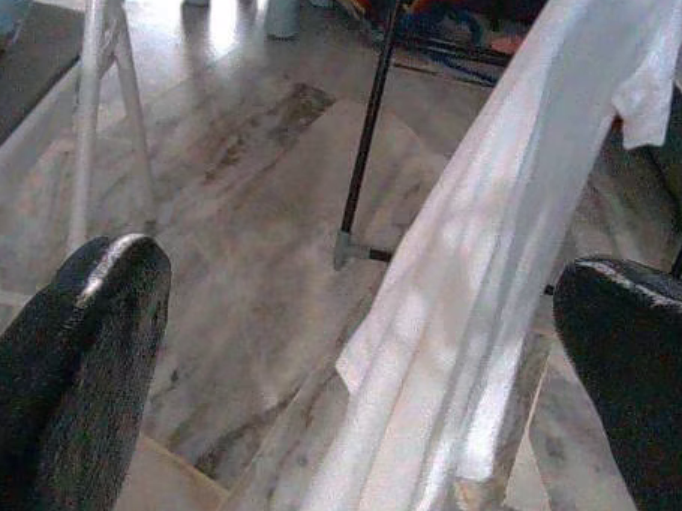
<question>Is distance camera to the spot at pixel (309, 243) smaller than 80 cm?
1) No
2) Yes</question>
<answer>1</answer>
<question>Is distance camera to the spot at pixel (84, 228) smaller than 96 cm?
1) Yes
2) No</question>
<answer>1</answer>
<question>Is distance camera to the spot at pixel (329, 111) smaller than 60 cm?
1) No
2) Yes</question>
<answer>1</answer>
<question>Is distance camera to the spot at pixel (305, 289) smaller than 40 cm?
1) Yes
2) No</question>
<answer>2</answer>
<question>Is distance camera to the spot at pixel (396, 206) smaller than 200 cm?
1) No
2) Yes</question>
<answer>2</answer>
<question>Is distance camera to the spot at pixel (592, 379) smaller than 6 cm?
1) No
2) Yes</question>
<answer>1</answer>
